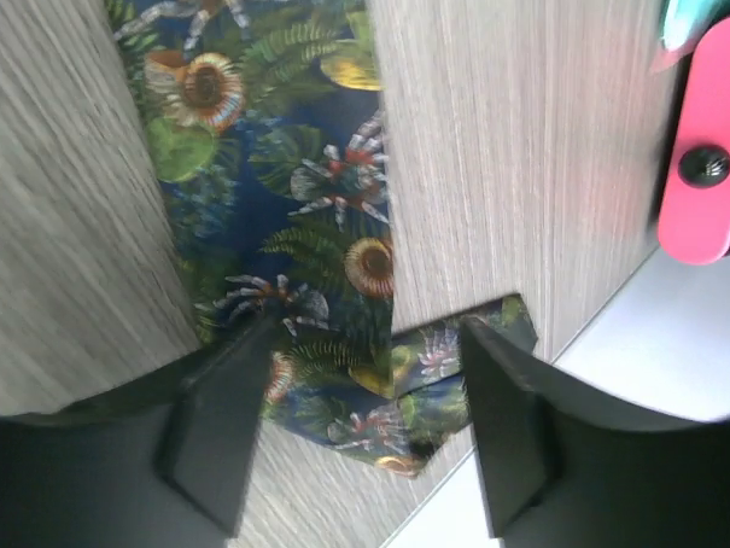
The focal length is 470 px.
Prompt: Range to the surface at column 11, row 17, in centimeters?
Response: 9.0 centimeters.

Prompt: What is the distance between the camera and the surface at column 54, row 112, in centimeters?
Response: 10.0 centimeters.

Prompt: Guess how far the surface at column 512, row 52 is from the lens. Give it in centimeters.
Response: 18.6 centimeters.

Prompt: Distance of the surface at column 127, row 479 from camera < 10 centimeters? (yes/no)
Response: Yes.

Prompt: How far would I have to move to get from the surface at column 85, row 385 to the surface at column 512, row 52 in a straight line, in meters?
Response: 0.188 meters.

